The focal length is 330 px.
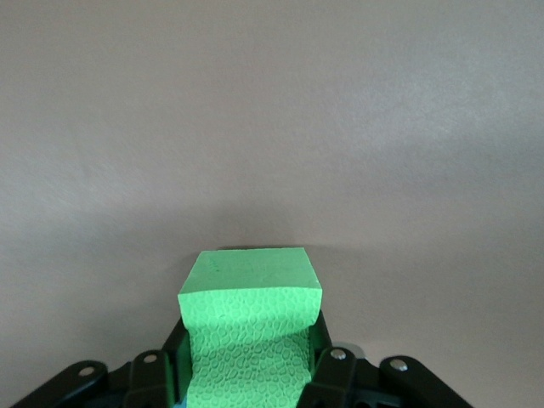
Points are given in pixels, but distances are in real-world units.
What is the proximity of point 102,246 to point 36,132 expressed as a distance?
0.080m

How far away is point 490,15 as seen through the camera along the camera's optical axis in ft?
0.615

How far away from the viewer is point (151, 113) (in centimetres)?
19.7

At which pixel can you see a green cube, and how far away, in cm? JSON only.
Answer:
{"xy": [250, 319], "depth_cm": 13.3}

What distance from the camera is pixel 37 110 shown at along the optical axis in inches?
7.82

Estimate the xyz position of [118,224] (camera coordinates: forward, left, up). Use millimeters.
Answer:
(203, 97, -12)

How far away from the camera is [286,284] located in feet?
0.447

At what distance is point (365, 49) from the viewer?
0.625ft

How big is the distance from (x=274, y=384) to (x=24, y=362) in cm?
18.4

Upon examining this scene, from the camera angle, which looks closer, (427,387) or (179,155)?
(427,387)

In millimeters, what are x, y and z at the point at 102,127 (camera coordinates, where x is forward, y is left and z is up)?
(199, 104, 47)

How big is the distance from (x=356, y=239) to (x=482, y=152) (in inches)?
3.57

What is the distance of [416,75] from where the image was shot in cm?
19.1

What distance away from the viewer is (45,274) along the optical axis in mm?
207

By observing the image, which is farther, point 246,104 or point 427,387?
point 246,104

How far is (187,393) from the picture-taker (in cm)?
13.3

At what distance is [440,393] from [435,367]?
13.6cm
